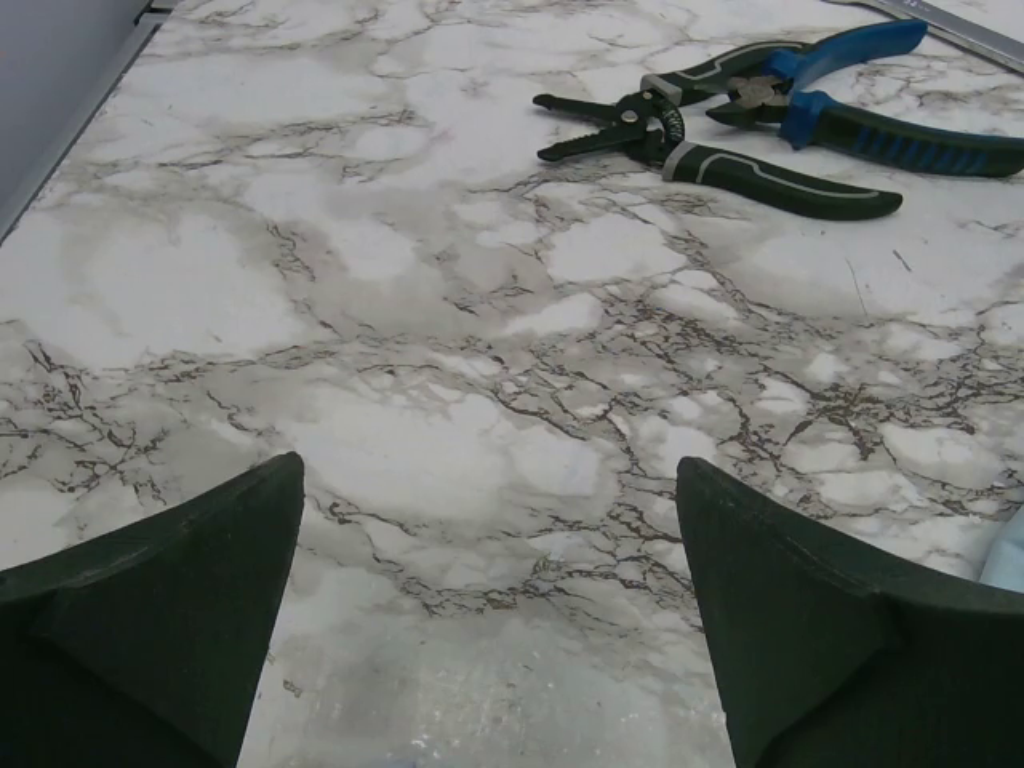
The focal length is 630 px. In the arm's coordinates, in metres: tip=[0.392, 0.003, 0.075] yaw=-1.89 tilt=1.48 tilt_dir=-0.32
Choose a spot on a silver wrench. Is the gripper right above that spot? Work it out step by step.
Silver wrench: pixel (994, 47)
Going straight down, the gripper lands at: (494, 559)
Error right in the picture ≈ 0.274 m
Error up in the picture ≈ 0.285 m
Picture right, in the arm's axes = (cos(yaw), sin(yaw)) = (cos(-1.89), sin(-1.89)) = (-0.314, -0.949)
Picture up, in the arm's axes = (-sin(yaw), cos(yaw)) = (0.949, -0.314)
Move = error right · picture right + error up · picture up = 0.274 · (-0.314, -0.949) + 0.285 · (0.949, -0.314) = (0.184, -0.350) m
New position = tip + move = (0.392, 0.003) + (0.184, -0.350) = (0.576, -0.347) m
Length of the move = √(0.184² + (-0.350)²) = 0.395 m
Lined up (within 0.02 m)? 0.395 ≥ 0.02, so no
